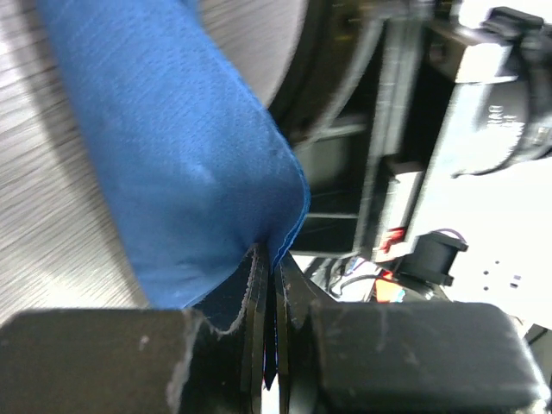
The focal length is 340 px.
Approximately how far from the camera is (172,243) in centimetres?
13.5

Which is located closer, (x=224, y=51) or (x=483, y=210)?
(x=224, y=51)

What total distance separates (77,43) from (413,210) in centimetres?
11.7

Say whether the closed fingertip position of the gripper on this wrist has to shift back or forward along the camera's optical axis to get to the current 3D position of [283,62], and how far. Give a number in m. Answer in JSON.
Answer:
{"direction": "forward", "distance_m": 0.032}

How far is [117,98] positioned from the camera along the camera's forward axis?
0.095 m

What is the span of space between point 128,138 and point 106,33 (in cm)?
2.9

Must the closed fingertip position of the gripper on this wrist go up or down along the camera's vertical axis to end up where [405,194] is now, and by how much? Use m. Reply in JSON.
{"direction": "up", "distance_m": 0.023}

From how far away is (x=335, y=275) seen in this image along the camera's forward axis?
0.457m

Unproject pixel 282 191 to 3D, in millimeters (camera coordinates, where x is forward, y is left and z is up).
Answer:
(112, -2, 6)

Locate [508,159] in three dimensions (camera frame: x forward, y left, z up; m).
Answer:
(0.130, -0.090, 0.019)

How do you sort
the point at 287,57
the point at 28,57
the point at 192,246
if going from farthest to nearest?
the point at 287,57 > the point at 192,246 > the point at 28,57

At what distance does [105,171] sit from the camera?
0.112 meters

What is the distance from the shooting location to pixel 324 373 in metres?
0.032

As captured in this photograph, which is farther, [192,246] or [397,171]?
[192,246]

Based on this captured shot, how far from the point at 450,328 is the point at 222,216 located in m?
0.096

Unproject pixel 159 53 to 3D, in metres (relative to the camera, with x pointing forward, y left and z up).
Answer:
(0.091, 0.032, 0.042)

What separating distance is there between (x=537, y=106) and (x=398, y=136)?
0.052m

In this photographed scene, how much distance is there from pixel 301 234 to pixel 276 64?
0.090 m

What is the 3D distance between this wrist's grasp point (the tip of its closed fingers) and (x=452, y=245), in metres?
0.357

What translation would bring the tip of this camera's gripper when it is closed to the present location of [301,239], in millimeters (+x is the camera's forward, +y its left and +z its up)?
(6, -15, 4)

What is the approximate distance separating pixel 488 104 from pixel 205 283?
0.420 feet

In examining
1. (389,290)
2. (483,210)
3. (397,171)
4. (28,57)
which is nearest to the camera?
(28,57)

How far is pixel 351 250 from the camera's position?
14.8cm

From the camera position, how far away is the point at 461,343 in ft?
0.104

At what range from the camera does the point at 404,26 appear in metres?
0.088

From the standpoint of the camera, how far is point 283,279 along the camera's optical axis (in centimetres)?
9.9
